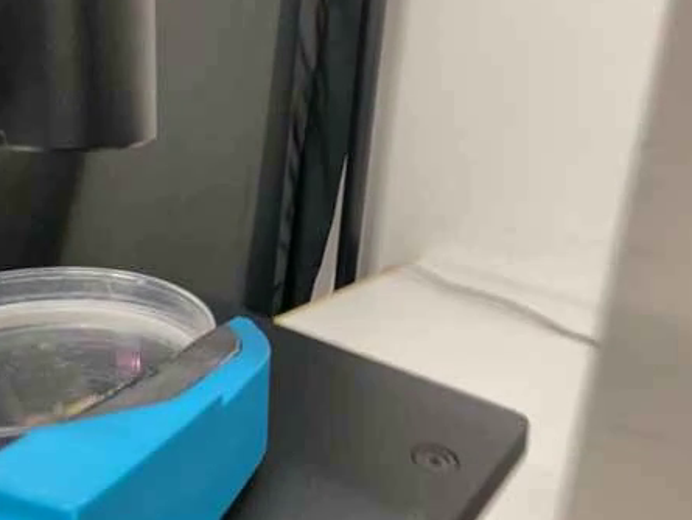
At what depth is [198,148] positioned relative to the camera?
804 millimetres

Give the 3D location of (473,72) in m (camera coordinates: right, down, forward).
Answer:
(0.144, -0.212, 0.799)

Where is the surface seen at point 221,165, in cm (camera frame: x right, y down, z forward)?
(-14.9, -11.3, 83.8)

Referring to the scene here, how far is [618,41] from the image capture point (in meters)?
0.709

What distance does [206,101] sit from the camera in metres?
0.796

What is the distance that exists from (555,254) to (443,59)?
257 millimetres

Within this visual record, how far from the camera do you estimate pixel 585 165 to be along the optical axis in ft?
2.507

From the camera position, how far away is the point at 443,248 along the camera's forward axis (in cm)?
88.4

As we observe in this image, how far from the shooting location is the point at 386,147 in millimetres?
889

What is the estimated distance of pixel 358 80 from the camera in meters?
0.842

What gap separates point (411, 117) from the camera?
859mm

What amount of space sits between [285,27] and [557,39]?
12.76 inches

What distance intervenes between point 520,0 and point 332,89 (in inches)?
9.40

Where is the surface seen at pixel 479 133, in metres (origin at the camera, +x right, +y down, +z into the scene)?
(0.155, -0.147, 0.816)

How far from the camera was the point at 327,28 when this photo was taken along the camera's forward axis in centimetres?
84.0
